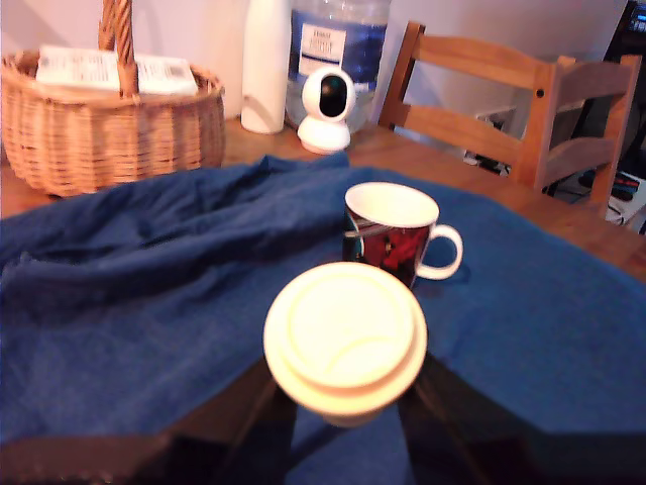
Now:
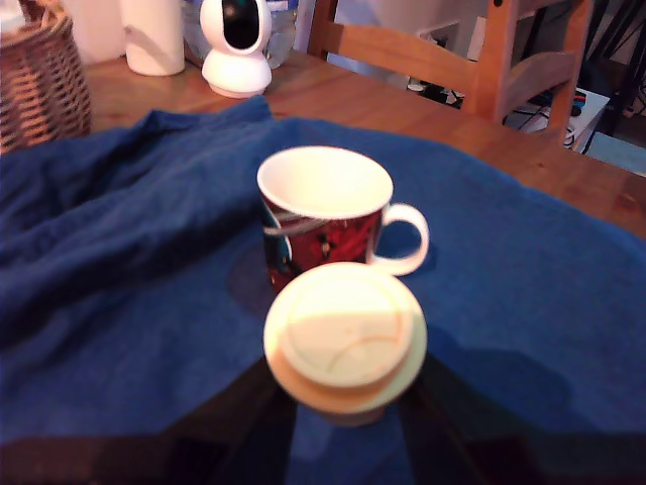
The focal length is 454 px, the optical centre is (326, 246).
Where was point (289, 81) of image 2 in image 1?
[362, 144]
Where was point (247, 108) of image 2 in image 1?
[332, 159]
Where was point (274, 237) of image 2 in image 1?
[352, 239]
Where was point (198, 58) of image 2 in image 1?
[294, 122]
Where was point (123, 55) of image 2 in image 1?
[239, 116]
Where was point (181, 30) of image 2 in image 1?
[284, 101]
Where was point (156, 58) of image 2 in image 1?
[264, 120]
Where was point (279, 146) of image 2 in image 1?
[358, 181]
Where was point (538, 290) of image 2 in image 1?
[547, 305]
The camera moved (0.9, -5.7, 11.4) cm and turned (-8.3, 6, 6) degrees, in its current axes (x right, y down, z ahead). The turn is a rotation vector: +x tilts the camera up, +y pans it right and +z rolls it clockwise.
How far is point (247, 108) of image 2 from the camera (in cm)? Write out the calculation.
Match in image 1: (332, 159)
Lens distortion: small
With the camera's turn undone = (332, 159) rotated by (8.3, -6, -6) degrees = (271, 90)
Disparity in x = 271 - 247 = 24 px
Pixels from centre = 271 - 326 = -55 px
Depth = (focal length × move right - pixels from centre × move ahead) / disparity = (454 × 0.9 - (-55) × 11.4) / 24 = (408.6 - (-627)) / 24 = 1035.6 / 24 = 43.1 cm
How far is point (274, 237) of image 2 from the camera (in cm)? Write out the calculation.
Match in image 1: (352, 239)
Lens distortion: small
With the camera's turn undone = (352, 239) rotated by (8.3, -6, -6) degrees = (300, 172)
Disparity in y = 172 - 237 = -65 px
Pixels from centre = 172 - 246 = -74 px
Depth = (focal length × move down - pixels from centre × move ahead) / disparity = (454 × (-5.7) - (-74) × 11.4) / (-65) = (-2587.8 - (-843.6)) / (-65) = -1744.2 / (-65) = 26.8 cm
